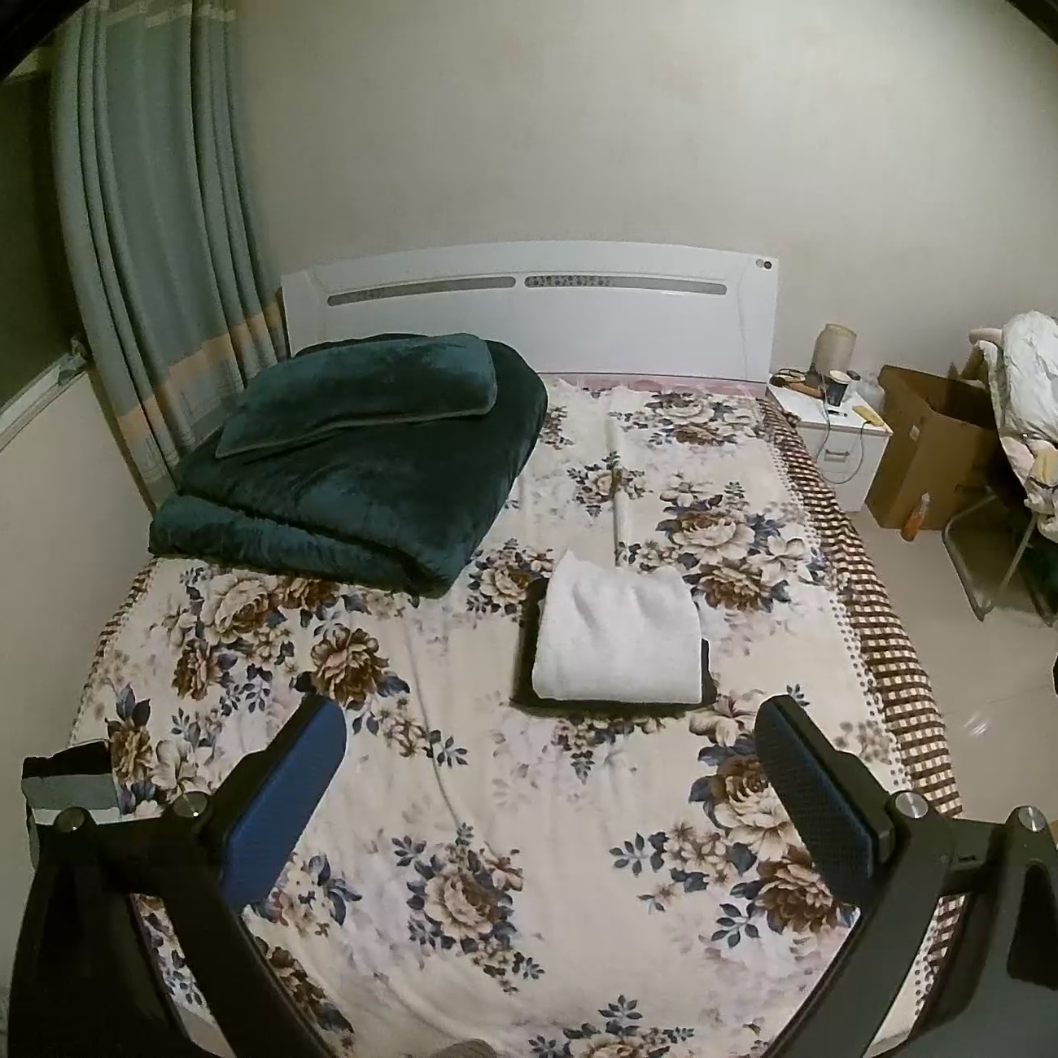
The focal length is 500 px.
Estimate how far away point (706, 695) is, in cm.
73.2
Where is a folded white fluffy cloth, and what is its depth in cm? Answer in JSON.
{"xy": [618, 644], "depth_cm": 70.3}
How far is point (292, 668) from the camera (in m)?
0.766
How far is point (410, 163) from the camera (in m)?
1.176
